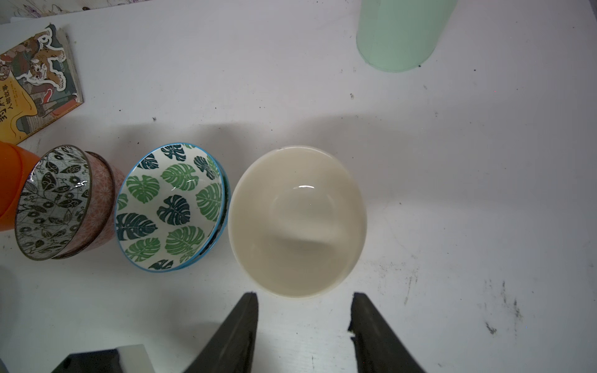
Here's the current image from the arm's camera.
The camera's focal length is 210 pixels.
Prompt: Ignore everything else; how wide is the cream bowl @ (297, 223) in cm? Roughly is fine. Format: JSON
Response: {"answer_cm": 11}

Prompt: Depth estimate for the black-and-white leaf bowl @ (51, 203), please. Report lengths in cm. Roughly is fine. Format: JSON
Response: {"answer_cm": 26}

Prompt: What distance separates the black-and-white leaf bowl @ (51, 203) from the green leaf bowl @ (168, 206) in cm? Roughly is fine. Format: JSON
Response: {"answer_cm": 15}

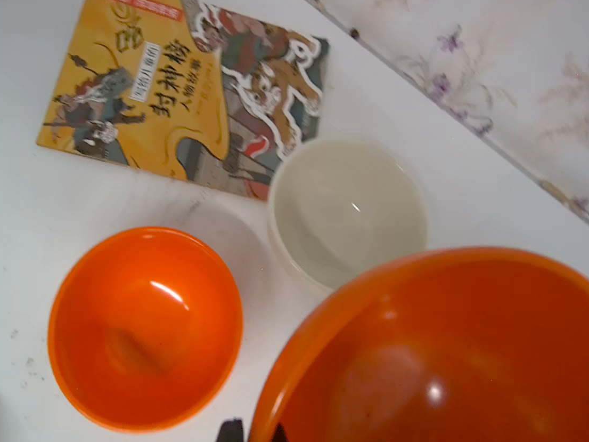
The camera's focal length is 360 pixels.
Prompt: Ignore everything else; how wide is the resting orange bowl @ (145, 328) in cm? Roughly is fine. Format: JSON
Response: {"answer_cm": 10}

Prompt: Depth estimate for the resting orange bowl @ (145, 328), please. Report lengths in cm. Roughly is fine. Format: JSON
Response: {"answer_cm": 24}

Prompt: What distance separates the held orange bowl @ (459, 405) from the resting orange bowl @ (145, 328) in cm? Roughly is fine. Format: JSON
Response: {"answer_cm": 18}

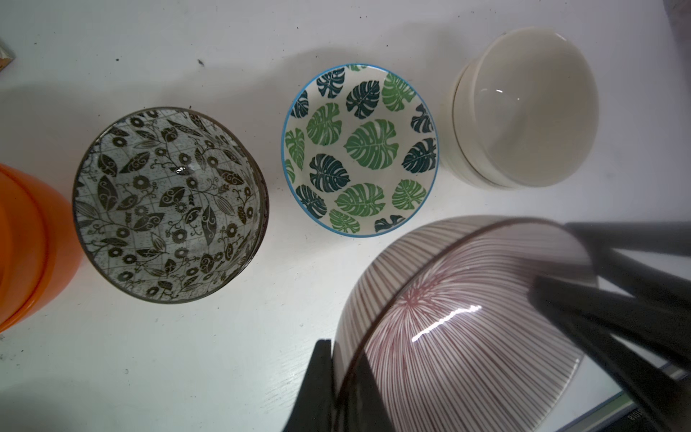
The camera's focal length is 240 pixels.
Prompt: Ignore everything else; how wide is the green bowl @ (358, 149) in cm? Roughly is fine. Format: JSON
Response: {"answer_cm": 12}

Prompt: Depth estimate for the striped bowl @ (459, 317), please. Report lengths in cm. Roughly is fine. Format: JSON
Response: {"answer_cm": 13}

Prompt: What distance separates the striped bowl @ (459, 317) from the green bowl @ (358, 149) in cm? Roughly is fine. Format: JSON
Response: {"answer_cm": 15}

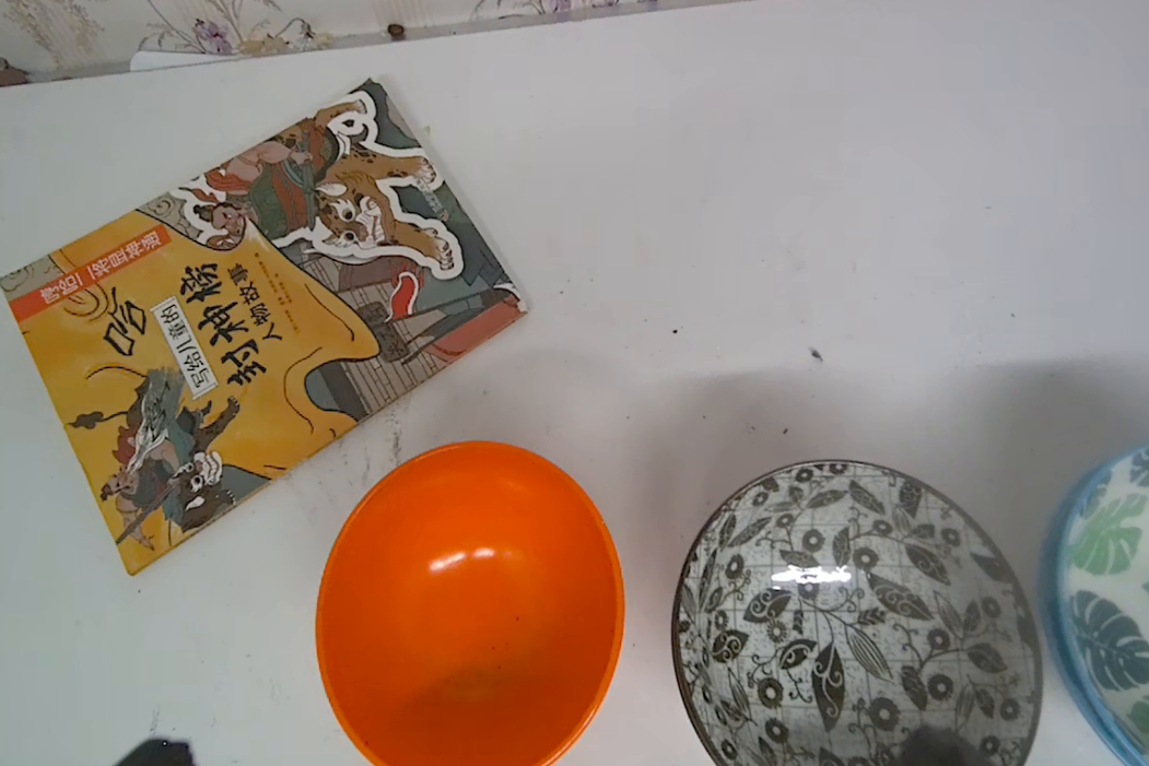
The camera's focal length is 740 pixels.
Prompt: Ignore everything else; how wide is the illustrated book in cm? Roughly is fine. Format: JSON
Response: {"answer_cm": 23}

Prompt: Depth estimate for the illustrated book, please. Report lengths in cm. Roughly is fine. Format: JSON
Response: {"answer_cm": 39}

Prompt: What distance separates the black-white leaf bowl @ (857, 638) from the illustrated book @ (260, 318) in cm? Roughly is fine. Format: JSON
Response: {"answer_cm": 32}

